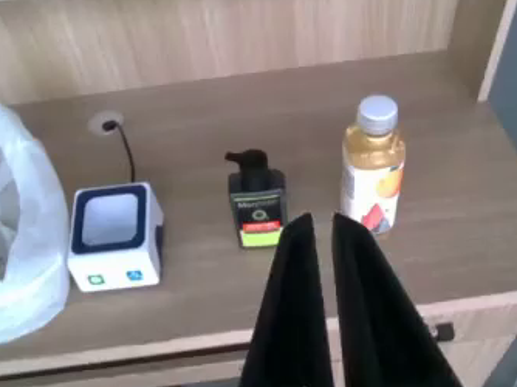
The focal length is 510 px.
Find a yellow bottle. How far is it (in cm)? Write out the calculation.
Position in the image: (375, 143)
Edges: (344, 162), (403, 165)
Size in pixels = √((403 − 344)² + (165 − 162)²) = 59 px
Physical size ≈ 5.9 cm
Depth = focal length × physical size ÷ size in pixels = 510 × 5.9 ÷ 59 = 51.0 cm
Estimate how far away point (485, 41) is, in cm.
70.6
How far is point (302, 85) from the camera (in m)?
0.808
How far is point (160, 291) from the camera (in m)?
0.598
